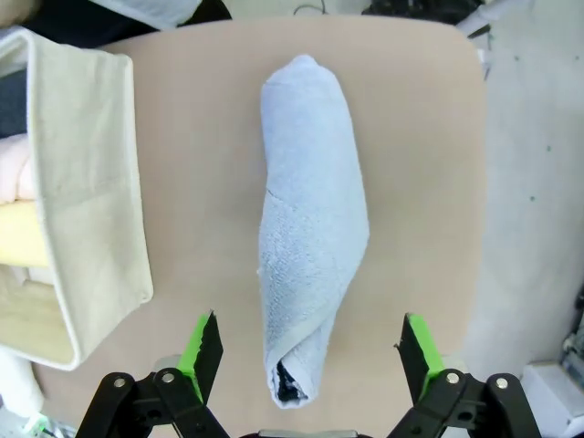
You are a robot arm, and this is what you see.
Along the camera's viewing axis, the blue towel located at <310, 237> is 18.4 centimeters out.
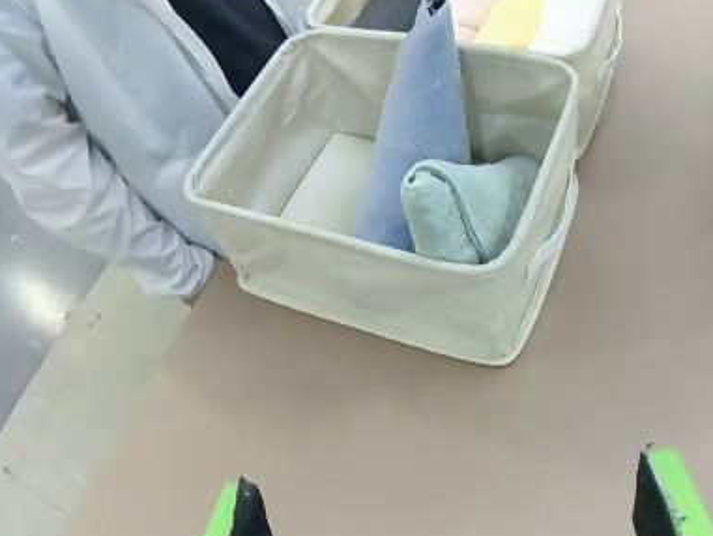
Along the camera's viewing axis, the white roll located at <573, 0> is 62.1 centimeters out.
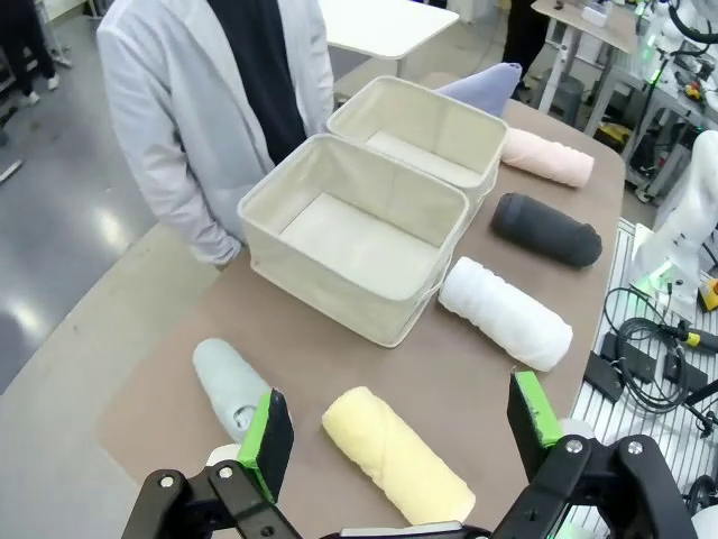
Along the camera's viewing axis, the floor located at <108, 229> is 178.5 centimeters out.
